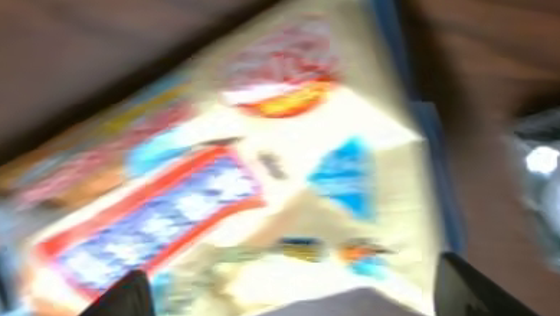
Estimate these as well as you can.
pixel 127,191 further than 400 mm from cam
nope

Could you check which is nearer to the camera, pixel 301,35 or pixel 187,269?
pixel 301,35

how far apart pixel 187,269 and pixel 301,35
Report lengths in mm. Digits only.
100

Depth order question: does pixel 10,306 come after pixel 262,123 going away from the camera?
yep

